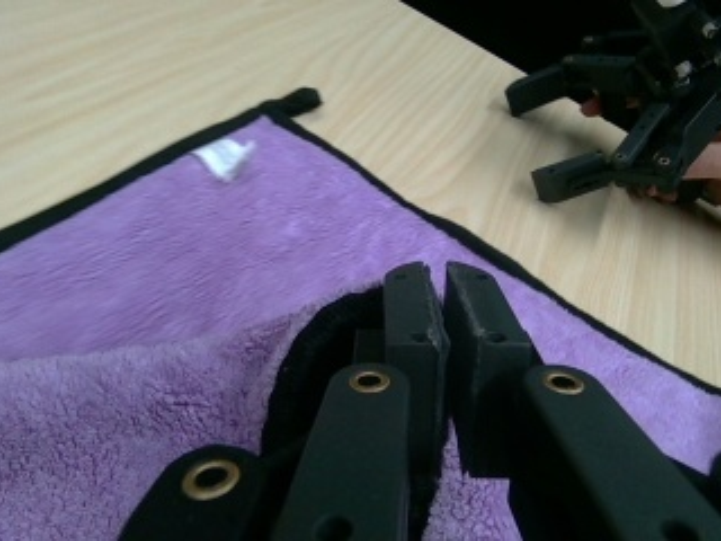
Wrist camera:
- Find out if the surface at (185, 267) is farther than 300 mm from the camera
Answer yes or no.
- No
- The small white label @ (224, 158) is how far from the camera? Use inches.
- 9.1 in or so.
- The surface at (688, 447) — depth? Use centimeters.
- Looks like 20.0 cm.
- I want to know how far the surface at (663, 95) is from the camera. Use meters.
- Its depth is about 0.262 m.
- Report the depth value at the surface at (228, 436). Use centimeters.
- Maybe 14.4 cm.
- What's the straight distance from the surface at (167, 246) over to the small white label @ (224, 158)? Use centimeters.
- roughly 5.6 cm
